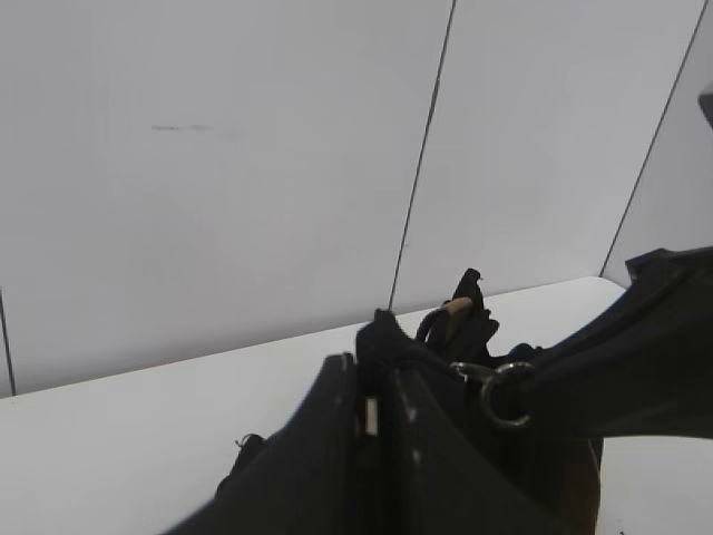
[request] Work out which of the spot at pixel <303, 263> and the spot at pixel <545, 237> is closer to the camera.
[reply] The spot at pixel <303, 263>
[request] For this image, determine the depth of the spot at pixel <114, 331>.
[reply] 494 mm
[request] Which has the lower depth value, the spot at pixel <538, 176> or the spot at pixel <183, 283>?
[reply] The spot at pixel <183, 283>
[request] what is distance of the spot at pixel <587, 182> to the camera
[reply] 721 mm
